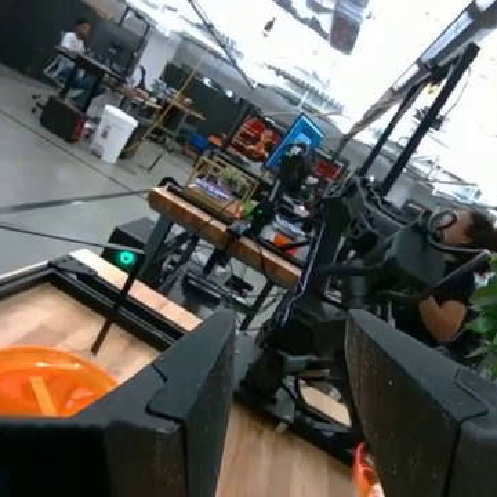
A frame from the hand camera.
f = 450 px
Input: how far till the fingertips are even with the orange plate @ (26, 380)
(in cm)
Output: 25.3 cm
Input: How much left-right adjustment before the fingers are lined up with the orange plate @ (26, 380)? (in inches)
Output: 8.9 in left
